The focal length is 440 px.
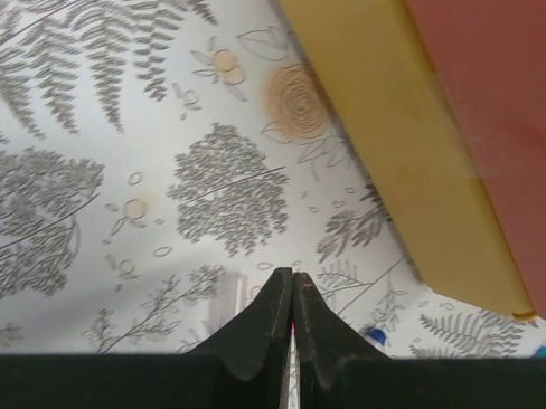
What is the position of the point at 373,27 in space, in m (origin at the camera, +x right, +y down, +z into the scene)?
(0.039, -0.068, 0.169)

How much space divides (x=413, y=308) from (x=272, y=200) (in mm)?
115

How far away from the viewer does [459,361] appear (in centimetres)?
3.2

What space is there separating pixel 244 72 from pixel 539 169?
0.137 metres

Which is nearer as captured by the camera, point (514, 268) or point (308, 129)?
point (514, 268)

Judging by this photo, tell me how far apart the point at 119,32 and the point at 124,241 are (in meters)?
0.090

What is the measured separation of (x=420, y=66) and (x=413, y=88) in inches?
0.42

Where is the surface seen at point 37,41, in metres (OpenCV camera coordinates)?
(-0.094, -0.065, 0.182)

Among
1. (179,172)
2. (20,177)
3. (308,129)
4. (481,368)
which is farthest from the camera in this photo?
(308,129)

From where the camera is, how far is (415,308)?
0.263 meters

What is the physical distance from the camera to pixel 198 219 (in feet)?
0.686

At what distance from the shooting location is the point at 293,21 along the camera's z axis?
0.211m

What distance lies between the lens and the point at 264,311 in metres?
0.102

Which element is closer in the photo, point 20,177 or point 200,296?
point 20,177

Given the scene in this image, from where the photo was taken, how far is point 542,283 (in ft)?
0.579

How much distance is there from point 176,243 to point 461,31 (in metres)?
0.144

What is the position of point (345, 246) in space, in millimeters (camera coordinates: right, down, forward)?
(40, 23, 241)

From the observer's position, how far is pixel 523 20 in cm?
12.1

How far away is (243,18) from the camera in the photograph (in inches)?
8.47

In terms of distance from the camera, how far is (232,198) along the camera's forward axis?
0.215m

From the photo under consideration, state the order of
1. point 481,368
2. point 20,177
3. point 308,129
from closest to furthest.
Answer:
point 481,368
point 20,177
point 308,129

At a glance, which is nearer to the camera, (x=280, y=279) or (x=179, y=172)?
(x=280, y=279)

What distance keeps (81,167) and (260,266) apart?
9.4 centimetres
